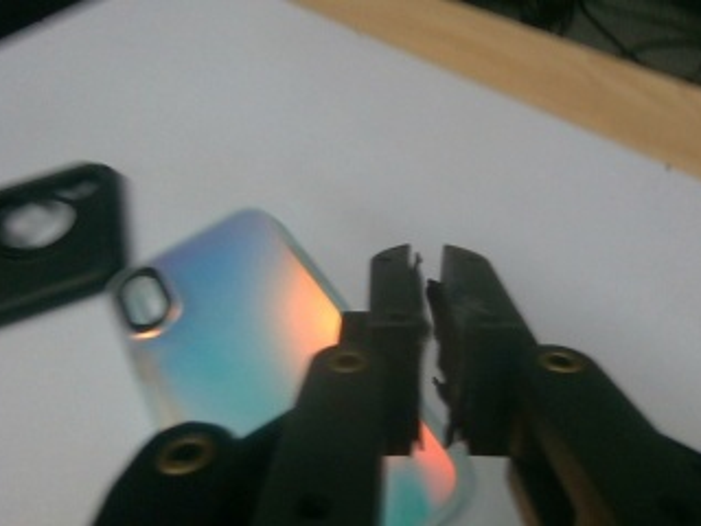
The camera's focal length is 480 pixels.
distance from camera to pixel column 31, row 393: 184 millimetres
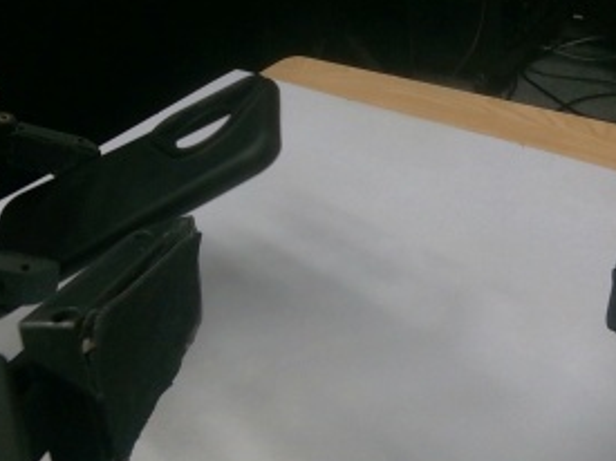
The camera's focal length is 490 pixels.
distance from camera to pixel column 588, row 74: 1616 millimetres
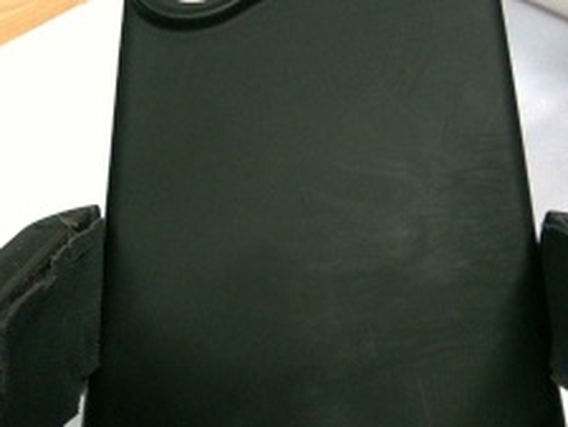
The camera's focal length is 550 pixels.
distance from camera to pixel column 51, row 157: 283 millimetres
